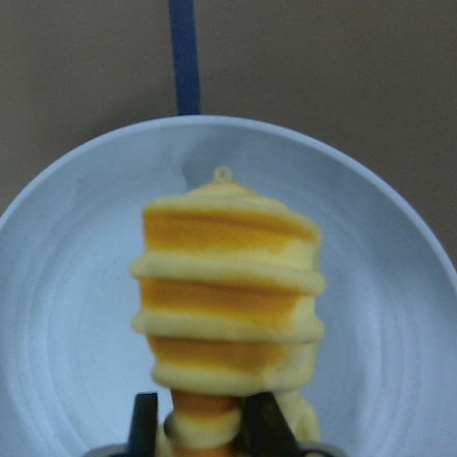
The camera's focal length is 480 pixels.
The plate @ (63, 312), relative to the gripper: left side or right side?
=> Left
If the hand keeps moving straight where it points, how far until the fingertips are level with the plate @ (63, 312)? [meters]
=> 0.067 m
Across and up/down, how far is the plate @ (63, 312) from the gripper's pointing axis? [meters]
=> Left: 0.061 m, up: 0.023 m
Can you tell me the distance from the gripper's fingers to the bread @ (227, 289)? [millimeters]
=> 46 mm
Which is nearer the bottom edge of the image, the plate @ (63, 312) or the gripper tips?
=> The gripper tips
